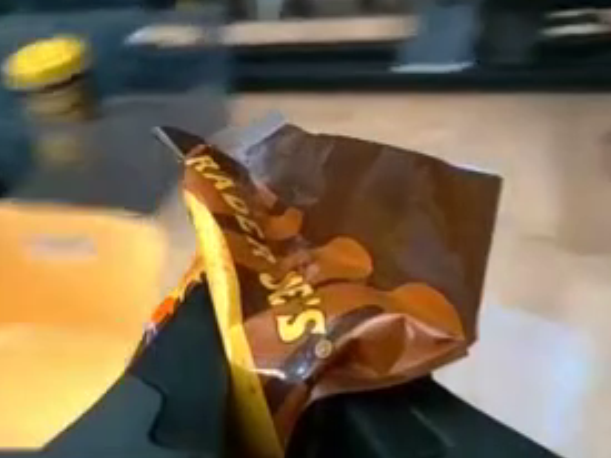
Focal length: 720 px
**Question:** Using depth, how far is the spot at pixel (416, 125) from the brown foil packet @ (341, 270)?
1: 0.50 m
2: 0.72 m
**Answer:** 1

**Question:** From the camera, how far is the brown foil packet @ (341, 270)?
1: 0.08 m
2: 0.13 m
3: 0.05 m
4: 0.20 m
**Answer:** 1

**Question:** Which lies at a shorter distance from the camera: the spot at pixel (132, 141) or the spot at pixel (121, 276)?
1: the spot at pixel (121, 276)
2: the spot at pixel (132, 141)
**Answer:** 1

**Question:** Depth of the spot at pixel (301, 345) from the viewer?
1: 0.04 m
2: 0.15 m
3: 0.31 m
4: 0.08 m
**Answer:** 4

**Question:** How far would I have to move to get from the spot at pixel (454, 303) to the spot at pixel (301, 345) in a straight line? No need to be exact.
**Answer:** 0.02 m

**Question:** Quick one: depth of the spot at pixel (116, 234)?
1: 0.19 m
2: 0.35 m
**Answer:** 2

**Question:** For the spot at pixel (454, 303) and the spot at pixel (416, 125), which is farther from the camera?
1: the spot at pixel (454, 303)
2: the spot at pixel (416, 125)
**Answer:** 2

